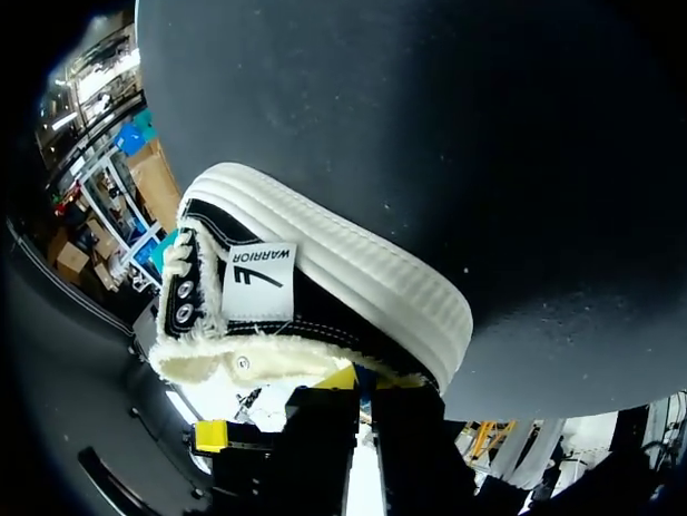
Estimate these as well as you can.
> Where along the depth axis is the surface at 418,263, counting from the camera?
The camera sees the surface at 418,263 at a depth of 0.096 metres.
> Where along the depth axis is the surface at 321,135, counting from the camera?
The camera sees the surface at 321,135 at a depth of 0.084 metres.
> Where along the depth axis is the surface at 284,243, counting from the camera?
The camera sees the surface at 284,243 at a depth of 0.106 metres.
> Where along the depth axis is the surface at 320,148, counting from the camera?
The camera sees the surface at 320,148 at a depth of 0.090 metres.
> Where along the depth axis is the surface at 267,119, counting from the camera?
The camera sees the surface at 267,119 at a depth of 0.096 metres.
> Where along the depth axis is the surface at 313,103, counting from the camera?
The camera sees the surface at 313,103 at a depth of 0.074 metres.
